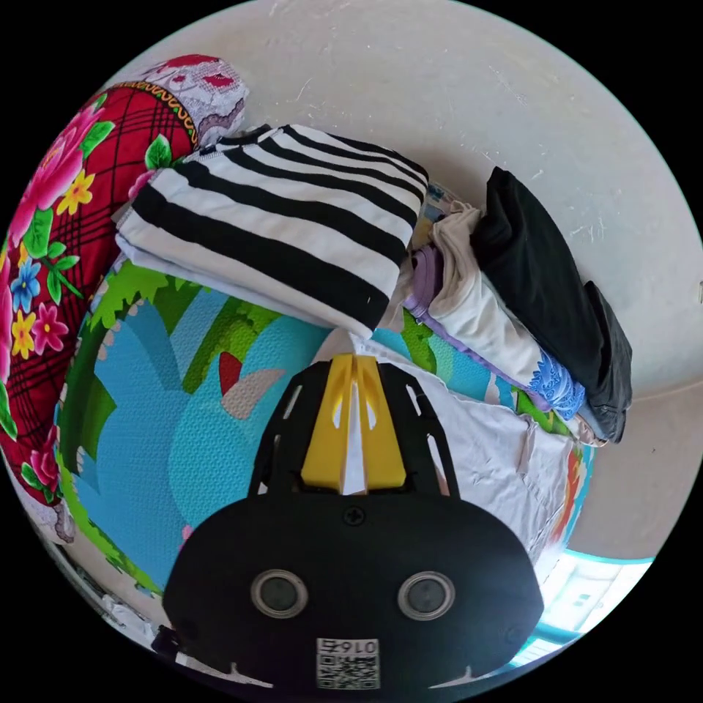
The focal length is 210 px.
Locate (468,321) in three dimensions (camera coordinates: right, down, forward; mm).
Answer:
(136, -43, 223)

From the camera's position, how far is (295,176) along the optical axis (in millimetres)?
201

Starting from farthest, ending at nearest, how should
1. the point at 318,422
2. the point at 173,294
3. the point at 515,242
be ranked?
the point at 173,294 > the point at 515,242 > the point at 318,422

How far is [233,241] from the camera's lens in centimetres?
16.4

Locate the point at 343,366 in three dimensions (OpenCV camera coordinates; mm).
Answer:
(-6, 5, 106)

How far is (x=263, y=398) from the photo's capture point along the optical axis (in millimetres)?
219

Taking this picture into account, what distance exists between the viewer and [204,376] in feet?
0.67

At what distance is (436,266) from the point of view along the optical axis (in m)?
0.26

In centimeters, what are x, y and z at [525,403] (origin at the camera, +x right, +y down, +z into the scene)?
(35.4, 9.6, 33.4)

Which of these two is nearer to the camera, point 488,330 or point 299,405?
point 299,405

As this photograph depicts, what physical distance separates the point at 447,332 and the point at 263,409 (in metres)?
0.24

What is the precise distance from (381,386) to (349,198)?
222 millimetres

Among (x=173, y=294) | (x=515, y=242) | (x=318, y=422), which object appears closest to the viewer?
(x=318, y=422)

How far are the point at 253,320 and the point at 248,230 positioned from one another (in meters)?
0.10

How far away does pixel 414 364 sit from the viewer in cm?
25.8

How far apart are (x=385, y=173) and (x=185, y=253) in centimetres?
28.9

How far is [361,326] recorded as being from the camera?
0.19 m

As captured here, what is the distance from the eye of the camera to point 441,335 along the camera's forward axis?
0.908 ft

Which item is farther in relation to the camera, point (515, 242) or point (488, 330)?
point (488, 330)

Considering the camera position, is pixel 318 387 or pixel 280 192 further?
pixel 280 192

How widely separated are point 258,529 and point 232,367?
0.705ft

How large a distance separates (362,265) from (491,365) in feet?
0.84

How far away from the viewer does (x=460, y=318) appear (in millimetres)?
220
